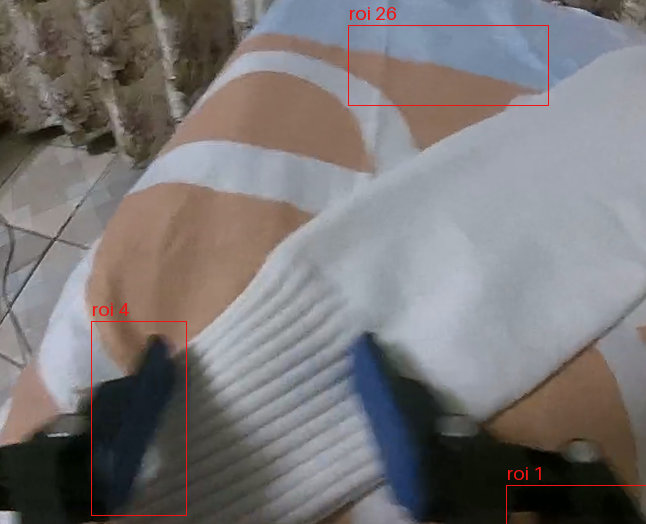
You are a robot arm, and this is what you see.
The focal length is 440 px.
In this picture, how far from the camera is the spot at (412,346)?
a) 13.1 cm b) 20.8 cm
a
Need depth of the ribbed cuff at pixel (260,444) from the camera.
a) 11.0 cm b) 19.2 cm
a
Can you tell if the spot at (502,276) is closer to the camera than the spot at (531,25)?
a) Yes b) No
a
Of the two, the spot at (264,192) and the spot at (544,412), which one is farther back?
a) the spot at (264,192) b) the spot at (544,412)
a
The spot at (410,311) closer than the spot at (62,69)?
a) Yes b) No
a
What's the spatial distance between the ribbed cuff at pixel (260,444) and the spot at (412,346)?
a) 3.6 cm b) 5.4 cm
b
